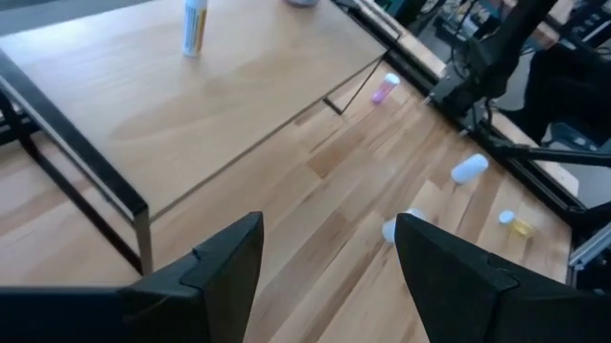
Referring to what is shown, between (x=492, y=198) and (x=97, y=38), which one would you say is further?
(x=492, y=198)

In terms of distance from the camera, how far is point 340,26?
17.36 inches

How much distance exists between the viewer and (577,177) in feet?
2.539

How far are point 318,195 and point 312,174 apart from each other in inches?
1.42

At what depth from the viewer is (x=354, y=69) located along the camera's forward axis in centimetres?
40.2

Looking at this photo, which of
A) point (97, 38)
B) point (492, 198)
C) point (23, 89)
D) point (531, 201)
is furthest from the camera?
point (531, 201)

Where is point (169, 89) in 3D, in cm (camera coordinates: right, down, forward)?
(-12.4, -7.5, 28.3)

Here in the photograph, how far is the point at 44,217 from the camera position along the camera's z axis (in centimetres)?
32.6

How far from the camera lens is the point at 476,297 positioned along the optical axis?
0.216 feet

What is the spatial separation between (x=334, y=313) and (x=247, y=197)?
0.187 meters

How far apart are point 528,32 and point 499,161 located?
266 mm

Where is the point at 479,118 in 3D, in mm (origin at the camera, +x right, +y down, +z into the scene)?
(381, -117, 676)

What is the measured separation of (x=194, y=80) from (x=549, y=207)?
75.6cm

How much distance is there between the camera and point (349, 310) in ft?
1.303

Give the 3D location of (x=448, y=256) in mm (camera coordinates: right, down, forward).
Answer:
(35, 21, 75)

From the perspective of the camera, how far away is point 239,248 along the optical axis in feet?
0.247

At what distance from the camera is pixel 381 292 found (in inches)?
16.71

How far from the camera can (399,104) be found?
2.156 feet

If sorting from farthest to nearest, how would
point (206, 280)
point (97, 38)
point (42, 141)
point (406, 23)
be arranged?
1. point (406, 23)
2. point (42, 141)
3. point (97, 38)
4. point (206, 280)

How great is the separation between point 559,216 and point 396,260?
0.466 m

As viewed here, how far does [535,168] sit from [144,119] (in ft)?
2.559

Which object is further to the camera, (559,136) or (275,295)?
(559,136)

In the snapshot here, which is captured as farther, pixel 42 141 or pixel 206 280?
pixel 42 141
